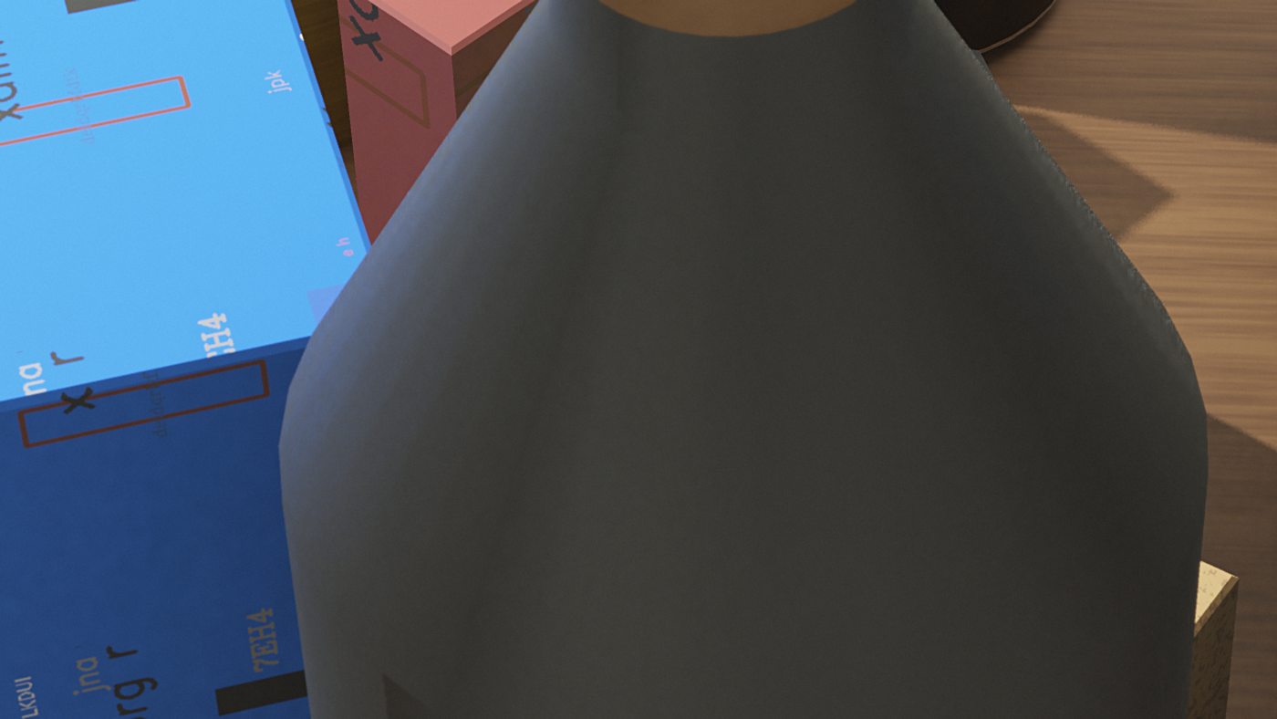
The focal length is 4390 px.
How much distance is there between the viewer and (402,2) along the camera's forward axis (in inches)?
27.67

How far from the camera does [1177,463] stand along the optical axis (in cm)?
40.5

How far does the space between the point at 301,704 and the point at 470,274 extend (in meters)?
0.12

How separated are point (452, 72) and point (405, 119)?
22mm

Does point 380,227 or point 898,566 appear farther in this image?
point 380,227

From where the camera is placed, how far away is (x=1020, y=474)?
1.265ft

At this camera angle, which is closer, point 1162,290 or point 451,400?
point 451,400

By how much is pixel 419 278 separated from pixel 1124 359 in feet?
0.21

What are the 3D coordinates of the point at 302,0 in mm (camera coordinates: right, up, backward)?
(-58, 62, -755)

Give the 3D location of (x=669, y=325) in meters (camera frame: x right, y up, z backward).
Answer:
(0.003, 0.003, -0.373)

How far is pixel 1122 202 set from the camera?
0.77m

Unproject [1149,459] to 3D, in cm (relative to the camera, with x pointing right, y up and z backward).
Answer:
(4.7, -0.9, -40.0)

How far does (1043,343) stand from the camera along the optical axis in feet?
1.27

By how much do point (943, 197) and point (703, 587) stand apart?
39 millimetres

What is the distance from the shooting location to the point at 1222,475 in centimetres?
72.6

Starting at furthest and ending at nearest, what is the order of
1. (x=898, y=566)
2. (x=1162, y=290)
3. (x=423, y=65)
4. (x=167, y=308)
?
(x=1162, y=290), (x=423, y=65), (x=167, y=308), (x=898, y=566)

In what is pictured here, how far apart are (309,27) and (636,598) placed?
0.39m

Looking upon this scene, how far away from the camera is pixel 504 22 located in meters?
0.70

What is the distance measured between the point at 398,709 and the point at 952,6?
406mm

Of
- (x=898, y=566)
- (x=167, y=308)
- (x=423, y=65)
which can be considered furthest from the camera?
(x=423, y=65)

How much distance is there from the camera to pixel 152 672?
48.4 centimetres

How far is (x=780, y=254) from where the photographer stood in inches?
14.59

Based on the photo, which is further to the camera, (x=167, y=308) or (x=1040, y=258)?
(x=167, y=308)
